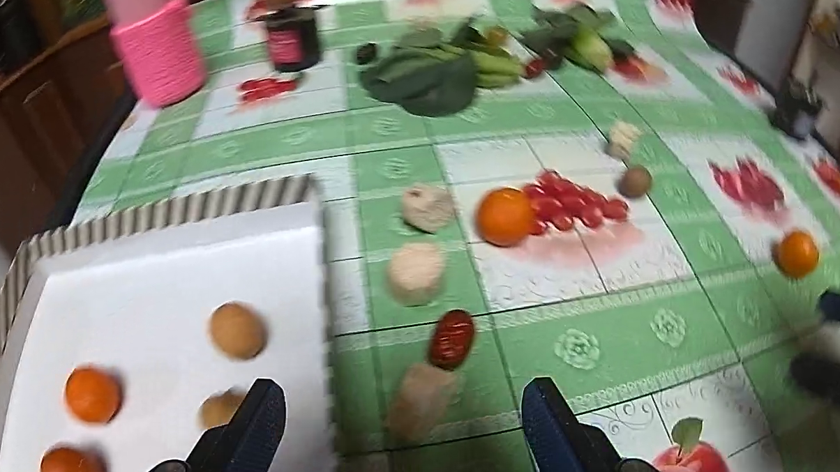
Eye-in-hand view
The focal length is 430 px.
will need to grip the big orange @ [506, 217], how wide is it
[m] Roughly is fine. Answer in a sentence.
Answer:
A gripper closing on the big orange @ [506, 217] needs an opening of about 0.03 metres.
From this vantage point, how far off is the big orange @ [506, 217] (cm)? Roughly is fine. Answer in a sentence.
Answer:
The camera is separated from the big orange @ [506, 217] by 22 centimetres.
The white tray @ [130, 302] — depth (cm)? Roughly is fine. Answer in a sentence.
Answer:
In camera coordinates, the white tray @ [130, 302] has a depth of 22 centimetres.
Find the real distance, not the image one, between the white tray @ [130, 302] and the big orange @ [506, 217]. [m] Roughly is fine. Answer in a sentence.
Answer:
In the real scene, the white tray @ [130, 302] and the big orange @ [506, 217] are separated by 0.22 metres, point to point.
